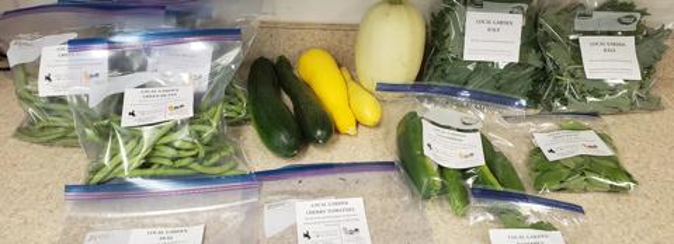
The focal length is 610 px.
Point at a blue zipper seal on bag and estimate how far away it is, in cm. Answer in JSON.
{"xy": [159, 187], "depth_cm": 83.4}
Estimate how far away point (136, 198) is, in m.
0.827
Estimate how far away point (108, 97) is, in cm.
87.7
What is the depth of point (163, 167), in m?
0.848
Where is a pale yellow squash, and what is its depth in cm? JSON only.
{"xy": [327, 87], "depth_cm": 99.1}
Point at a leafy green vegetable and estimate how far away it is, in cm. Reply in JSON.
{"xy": [580, 170], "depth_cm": 87.7}
